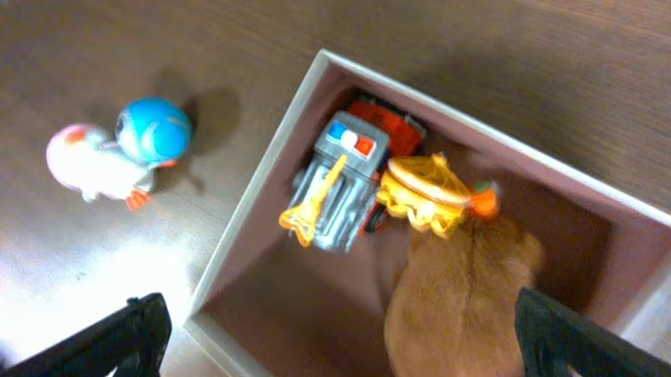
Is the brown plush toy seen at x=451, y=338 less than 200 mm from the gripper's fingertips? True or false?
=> true
